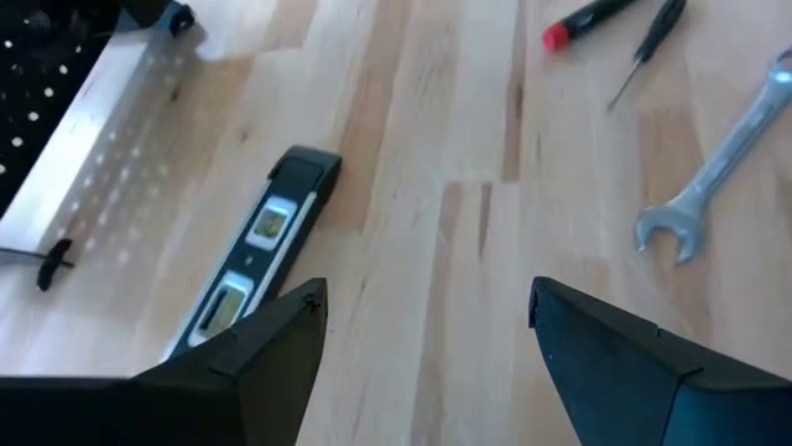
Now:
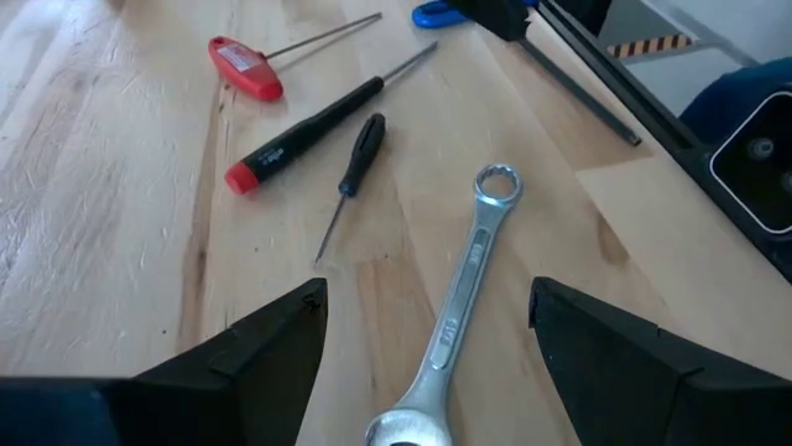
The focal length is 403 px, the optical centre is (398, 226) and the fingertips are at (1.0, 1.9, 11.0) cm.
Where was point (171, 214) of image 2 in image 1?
[495, 60]
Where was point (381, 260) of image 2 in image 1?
[663, 114]
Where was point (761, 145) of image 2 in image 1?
out of view
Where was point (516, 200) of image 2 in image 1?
out of view
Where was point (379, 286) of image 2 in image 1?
[659, 133]
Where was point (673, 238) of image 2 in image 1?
out of view
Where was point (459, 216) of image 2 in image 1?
[744, 89]
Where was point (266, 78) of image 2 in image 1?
out of view
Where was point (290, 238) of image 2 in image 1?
[590, 88]
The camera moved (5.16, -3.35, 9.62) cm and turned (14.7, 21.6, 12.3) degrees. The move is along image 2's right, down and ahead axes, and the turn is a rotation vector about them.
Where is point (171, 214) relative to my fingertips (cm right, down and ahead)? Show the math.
Match in image 1: (495, 60)
Lens distortion: small
Without the rotation = (495, 60) rotated by (-14.7, -21.6, -12.3) degrees = (316, 173)
Disparity in x = 316 − 171 = 145 px
Pixels from centre = 316 − 398 = -82 px
Depth = (focal length × move right − pixels from centre × move ahead) ÷ disparity = (403 × 5.16 − (-82) × 9.62) ÷ 145 = (2079.48 − (-788.84)) ÷ 145 = 2868.32 ÷ 145 = 19.8 cm
Right of the camera = (x − centre x) × depth ÷ focal length = (171 − 398) × 19.8 ÷ 403 = -11.2 cm
Down from the camera = (y − centre y) × depth ÷ focal length = (214 − 226) × 19.8 ÷ 403 = -0.6 cm
From the fingertips = (right, down, depth) − fingertips = (-11.2, -0.6, 19.8) − (1.0, 1.9, 11.0) = (-12.2, -2.5, 8.8) cm
Between the fingers? no
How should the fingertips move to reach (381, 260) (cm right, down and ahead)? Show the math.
Match in image 1: (663, 114)
Lens distortion: small
Without the rotation = (663, 114) rotated by (-14.7, -21.6, -12.3) degrees = (462, 199)
Disparity in x = 462 − 381 = 81 px
Pixels from centre = 462 − 398 = 64 px
Depth = (focal length × move right − pixels from centre × move ahead) ÷ disparity = (403 × 5.16 − 64 × 9.62) ÷ 81 = (2079.48 − 615.68) ÷ 81 = 1463.8 ÷ 81 = 18.1 cm
Right of the camera = (x − centre x) × depth ÷ focal length = (381 − 398) × 18.1 ÷ 403 = -0.8 cm
Down from the camera = (y − centre y) × depth ÷ focal length = (260 − 226) × 18.1 ÷ 403 = 1.5 cm
From the fingertips = (right, down, depth) − fingertips = (-0.8, 1.5, 18.1) − (1.0, 1.9, 11.0) = (-1.8, -0.4, 7.1) cm
Between the fingers? no
